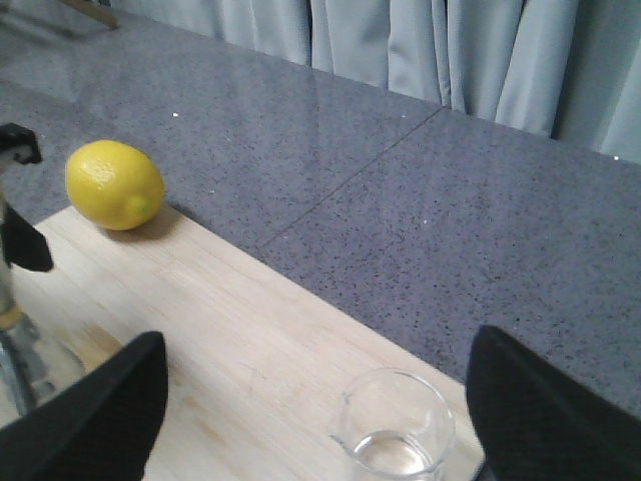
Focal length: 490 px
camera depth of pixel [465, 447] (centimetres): 26
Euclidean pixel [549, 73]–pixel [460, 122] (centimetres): 10
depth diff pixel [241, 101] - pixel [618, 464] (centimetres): 54
